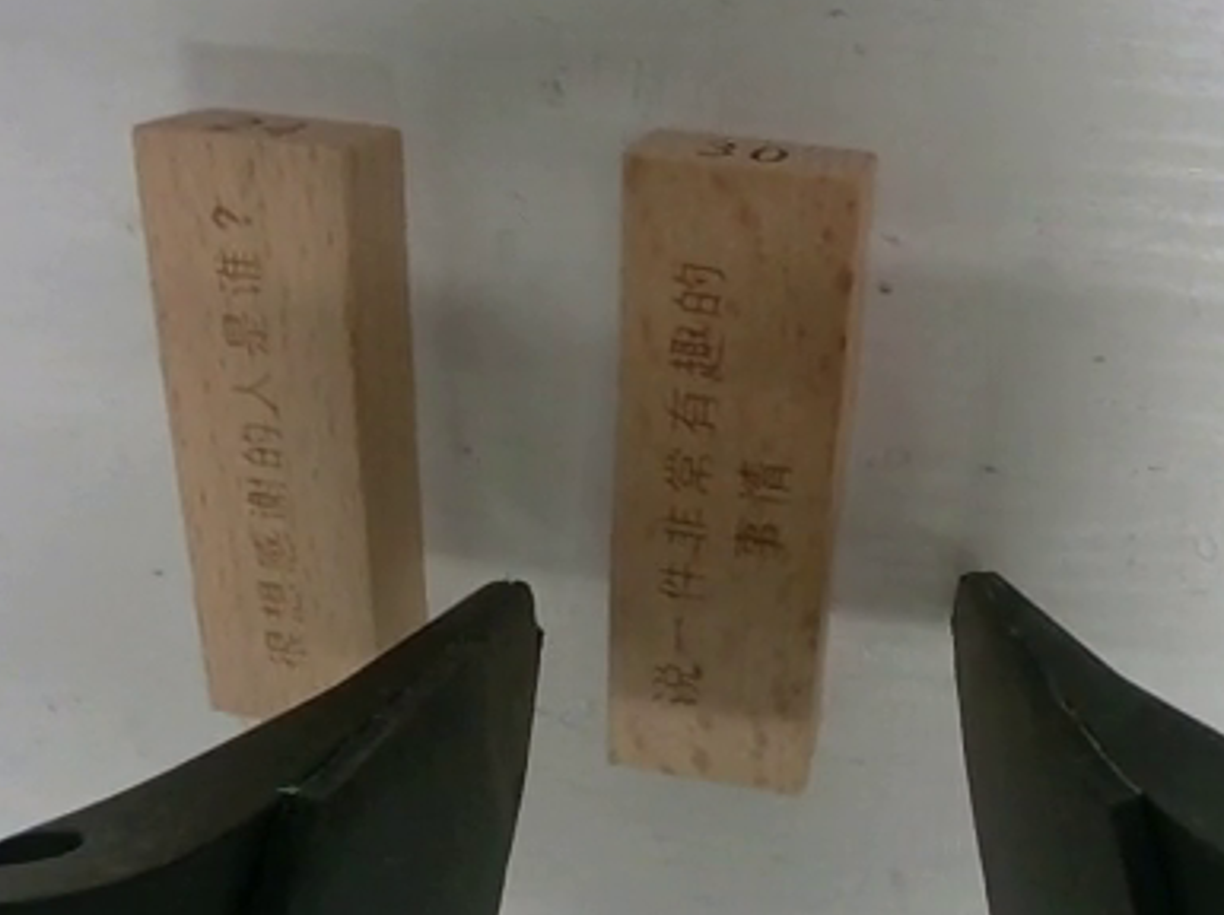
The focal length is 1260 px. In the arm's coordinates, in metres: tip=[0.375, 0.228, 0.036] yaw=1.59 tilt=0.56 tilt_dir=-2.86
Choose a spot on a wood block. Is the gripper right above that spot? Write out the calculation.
Wood block: pixel (278, 217)
Going straight down, the gripper lands at: (744, 603)
Offset right in the image ≈ -0.047 m
Offset up in the image ≈ 0.047 m
Image right, in the arm's axes = (cos(yaw), sin(yaw)) = (cos(1.59), sin(1.59)) = (-0.019, 1.000)
Image up, in the arm's axes = (-sin(yaw), cos(yaw)) = (-1.000, -0.019)
Move = offset right · image right + offset up · image up = -0.047 · (-0.019, 1.000) + 0.047 · (-1.000, -0.019) = (-0.046, -0.048) m
New position = tip + move = (0.375, 0.228) + (-0.046, -0.048) = (0.329, 0.180) m
Distance to move = √((-0.046)² + (-0.048)²) = 0.066 m
Lined up (within 0.02 m)? 0.066 ≥ 0.02, so no
